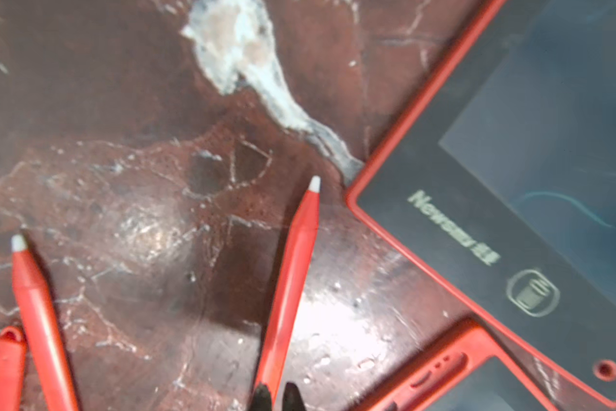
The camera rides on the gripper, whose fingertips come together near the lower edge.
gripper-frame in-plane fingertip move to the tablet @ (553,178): 0.082 m right / 0.053 m up
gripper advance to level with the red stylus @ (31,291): 0.013 m
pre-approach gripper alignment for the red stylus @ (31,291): 0.071 m left / 0.026 m up
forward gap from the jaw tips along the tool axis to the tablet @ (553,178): 0.028 m
